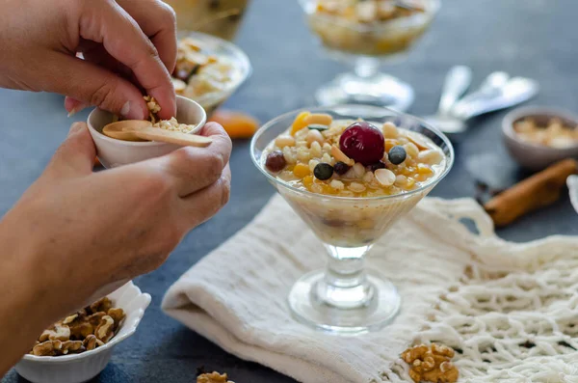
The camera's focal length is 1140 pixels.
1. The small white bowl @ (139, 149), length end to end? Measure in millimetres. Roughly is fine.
55 millimetres
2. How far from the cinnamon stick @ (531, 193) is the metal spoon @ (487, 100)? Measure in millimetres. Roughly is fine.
153 millimetres
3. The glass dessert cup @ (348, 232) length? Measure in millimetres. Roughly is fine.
129 millimetres
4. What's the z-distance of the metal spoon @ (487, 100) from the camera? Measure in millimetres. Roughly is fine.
884 millimetres
